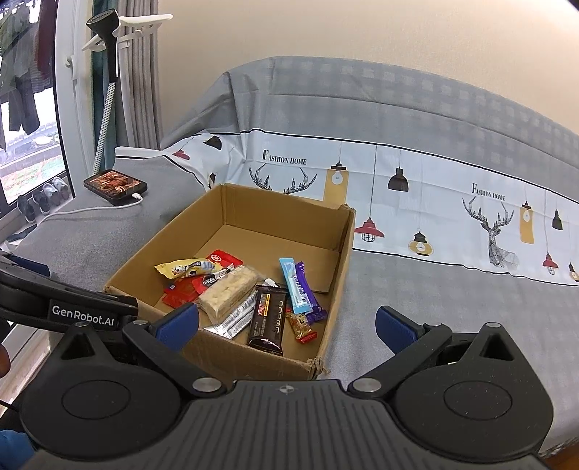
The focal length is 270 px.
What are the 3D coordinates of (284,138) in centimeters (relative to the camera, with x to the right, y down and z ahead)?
(-1.3, -27.3, 73.2)

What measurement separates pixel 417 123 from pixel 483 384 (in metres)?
0.767

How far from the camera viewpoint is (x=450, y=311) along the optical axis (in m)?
0.445

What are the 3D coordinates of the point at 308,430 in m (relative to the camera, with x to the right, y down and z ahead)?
(0.004, 0.037, 0.042)

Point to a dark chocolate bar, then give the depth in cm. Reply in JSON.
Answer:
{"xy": [268, 318], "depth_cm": 37.4}

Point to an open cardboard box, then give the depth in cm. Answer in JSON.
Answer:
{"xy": [341, 275], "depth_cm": 34.3}

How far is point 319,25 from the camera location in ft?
2.288

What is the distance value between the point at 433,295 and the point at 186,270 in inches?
18.18

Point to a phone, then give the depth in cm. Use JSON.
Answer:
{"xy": [116, 186], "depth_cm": 43.3}

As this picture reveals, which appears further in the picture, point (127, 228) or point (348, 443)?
point (127, 228)

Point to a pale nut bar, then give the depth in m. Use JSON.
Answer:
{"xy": [228, 293], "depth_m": 0.399}

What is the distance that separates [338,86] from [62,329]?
0.792 meters

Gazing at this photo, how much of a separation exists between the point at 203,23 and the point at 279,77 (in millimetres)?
469

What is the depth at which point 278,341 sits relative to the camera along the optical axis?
346mm

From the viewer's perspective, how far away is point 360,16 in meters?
0.646

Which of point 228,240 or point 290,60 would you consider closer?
point 228,240

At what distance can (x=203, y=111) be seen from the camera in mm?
760

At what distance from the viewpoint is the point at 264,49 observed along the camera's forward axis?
788 mm

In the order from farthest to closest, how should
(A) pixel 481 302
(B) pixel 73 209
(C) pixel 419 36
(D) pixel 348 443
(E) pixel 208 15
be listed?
1. (E) pixel 208 15
2. (C) pixel 419 36
3. (A) pixel 481 302
4. (B) pixel 73 209
5. (D) pixel 348 443

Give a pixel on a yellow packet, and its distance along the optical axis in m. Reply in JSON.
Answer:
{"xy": [185, 268], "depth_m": 0.398}

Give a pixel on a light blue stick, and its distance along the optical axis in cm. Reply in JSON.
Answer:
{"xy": [295, 286], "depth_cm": 42.2}

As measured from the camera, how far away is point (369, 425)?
0.042m

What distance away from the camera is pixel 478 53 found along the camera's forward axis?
57.5 centimetres
